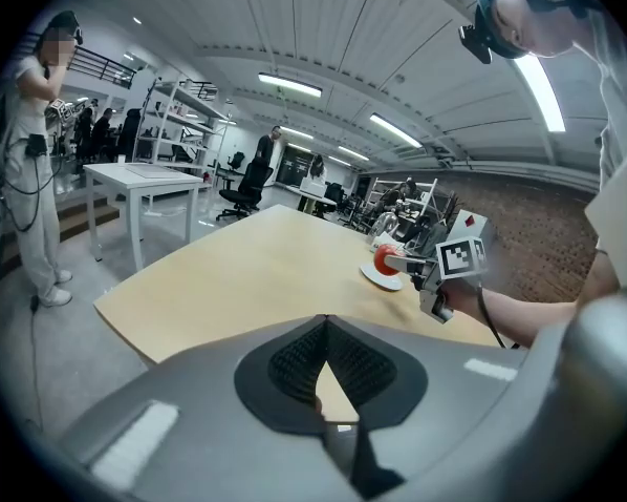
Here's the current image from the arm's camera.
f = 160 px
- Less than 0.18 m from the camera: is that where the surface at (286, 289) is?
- no
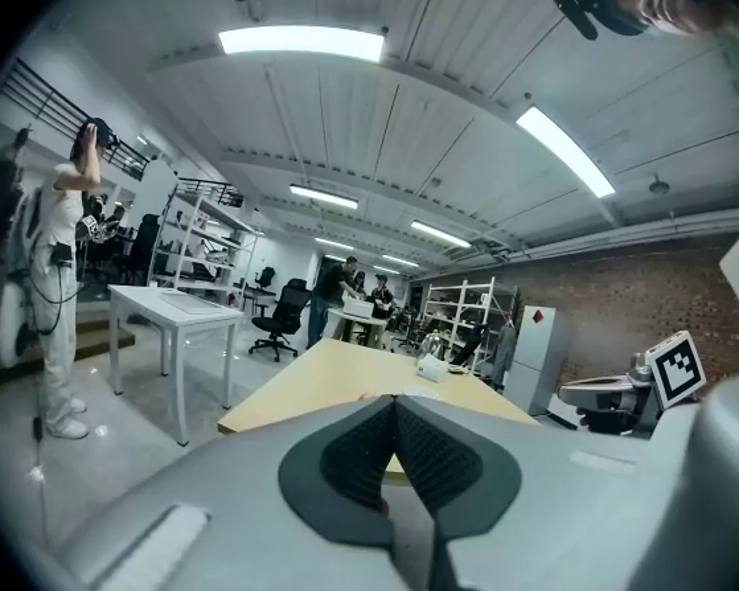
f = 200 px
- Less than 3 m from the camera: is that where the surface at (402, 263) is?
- no
